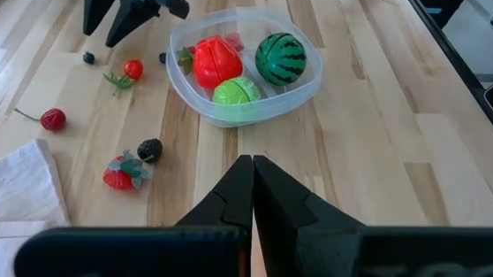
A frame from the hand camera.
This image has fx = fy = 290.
If the robot finishes with the green apple at (236, 93) and moves on to the blackberry, is its sideways motion in the image to the left or right?
=> left
From the camera, which is not to the right of the other, the blackberry or the striped melon?
=> the blackberry
Which is horizontally closer to the left edge of the image, the red apple at (216, 60) or the strawberry at (121, 175)?
=> the strawberry
If a robot correctly reported which side of the red apple at (216, 60) the strawberry at (121, 175) is on, what did it report, right or left?
=> left
